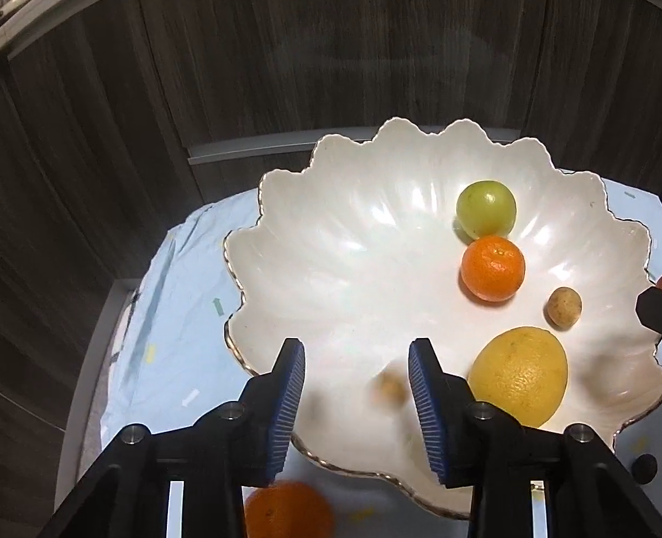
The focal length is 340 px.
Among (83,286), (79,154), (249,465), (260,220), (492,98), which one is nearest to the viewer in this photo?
(249,465)

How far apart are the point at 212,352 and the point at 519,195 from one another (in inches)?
10.71

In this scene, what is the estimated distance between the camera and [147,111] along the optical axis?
465mm

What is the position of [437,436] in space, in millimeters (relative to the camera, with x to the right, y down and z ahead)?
(26, 42, 75)

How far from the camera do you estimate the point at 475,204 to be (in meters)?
0.227

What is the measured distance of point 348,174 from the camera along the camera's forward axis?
26.1 cm

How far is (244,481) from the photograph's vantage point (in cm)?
6.6

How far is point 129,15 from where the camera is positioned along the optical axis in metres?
0.331

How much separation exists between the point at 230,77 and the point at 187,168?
195 mm

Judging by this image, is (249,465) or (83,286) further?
(83,286)

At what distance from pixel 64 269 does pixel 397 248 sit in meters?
0.773

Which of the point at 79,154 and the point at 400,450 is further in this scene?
the point at 79,154

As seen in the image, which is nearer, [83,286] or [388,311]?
[388,311]

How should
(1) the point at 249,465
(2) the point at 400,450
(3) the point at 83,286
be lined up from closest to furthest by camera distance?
(1) the point at 249,465, (2) the point at 400,450, (3) the point at 83,286

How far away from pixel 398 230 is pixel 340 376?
0.132 m

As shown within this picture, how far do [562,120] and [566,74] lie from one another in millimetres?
90

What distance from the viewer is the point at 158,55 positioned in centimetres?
39.2

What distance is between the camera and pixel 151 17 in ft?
1.122

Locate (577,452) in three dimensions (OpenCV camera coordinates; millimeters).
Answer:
(54, 42, 53)

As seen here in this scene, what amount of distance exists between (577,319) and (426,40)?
0.407 m

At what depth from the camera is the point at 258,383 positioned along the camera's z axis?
0.306ft

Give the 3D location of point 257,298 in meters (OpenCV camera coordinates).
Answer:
(-0.041, 0.017, 0.188)

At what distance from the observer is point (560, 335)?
194 millimetres
